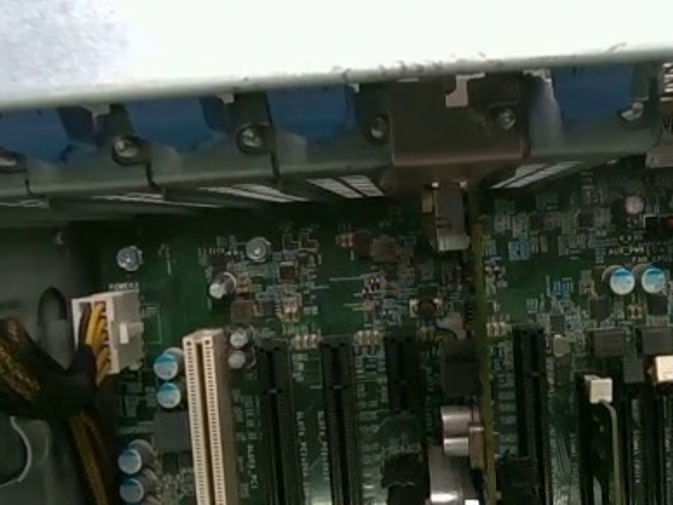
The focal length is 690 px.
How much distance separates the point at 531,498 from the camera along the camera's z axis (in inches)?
4.90

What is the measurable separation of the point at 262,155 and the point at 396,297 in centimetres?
11.5

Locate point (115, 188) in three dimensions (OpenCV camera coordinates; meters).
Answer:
(-0.036, -0.010, 0.116)

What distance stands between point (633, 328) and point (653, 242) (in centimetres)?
2.8

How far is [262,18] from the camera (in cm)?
6.9

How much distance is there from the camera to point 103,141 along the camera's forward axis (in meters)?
0.113

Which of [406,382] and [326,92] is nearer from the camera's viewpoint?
[326,92]

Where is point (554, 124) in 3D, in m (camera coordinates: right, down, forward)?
(0.035, -0.020, 0.106)

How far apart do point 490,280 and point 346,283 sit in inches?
1.81

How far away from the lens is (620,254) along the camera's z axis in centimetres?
20.9

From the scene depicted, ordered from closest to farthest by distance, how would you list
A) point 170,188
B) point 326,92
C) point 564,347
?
1. point 326,92
2. point 170,188
3. point 564,347

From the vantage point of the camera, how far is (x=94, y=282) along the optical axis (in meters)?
0.229

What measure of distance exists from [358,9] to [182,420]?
0.181m

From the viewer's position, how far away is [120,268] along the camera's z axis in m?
0.228

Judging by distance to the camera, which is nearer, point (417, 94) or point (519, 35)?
point (519, 35)

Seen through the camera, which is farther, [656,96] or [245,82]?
[656,96]

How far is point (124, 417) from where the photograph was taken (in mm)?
230

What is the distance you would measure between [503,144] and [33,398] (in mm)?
123

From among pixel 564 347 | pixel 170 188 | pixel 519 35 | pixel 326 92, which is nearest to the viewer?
pixel 519 35

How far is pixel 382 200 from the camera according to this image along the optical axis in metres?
0.218

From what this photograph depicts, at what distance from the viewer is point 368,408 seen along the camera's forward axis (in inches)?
8.68

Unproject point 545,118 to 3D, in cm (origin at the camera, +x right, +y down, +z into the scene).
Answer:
(3.3, -2.1, 10.6)

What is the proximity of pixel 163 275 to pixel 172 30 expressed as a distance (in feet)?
0.538
